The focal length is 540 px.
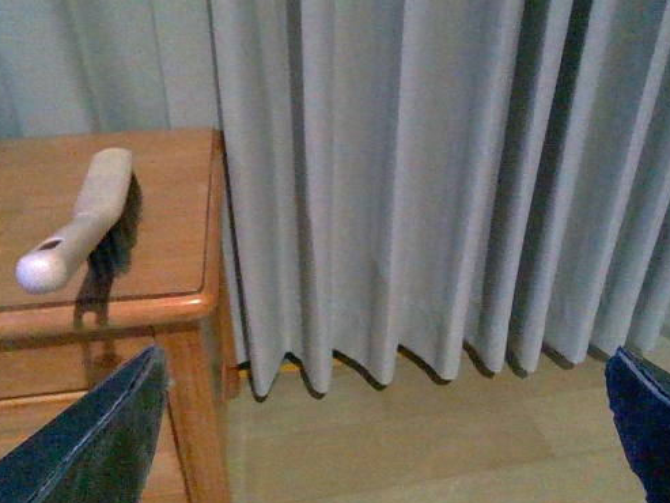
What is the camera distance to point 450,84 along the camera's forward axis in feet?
2.62

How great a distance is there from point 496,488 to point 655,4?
74.7 cm

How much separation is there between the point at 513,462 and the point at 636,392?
0.89 meters

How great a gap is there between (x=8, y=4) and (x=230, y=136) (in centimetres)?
30.6

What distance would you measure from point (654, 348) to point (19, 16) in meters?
1.30

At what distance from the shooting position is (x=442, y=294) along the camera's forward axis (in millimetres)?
992

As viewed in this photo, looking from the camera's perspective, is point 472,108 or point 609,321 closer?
point 472,108

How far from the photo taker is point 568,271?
3.325 ft

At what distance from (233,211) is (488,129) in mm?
399

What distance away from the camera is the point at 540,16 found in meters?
0.73

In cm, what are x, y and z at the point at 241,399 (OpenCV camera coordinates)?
(-17.7, 27.8, 102.3)

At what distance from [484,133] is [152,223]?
0.51 metres

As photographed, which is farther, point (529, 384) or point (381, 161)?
point (529, 384)

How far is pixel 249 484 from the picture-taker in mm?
863

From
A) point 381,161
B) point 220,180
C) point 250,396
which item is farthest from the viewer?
point 250,396

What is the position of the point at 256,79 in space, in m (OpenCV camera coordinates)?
(-0.108, -0.235, 0.737)

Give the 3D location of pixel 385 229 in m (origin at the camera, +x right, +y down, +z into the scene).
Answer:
(0.081, -0.036, 0.871)

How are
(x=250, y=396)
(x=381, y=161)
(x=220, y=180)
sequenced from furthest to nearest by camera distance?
(x=250, y=396) > (x=381, y=161) > (x=220, y=180)

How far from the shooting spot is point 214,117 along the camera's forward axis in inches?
30.31

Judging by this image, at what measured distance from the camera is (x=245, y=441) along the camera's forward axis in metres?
0.94

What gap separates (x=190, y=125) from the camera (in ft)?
2.52

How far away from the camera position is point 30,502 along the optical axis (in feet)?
0.21

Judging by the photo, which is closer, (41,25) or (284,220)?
(41,25)
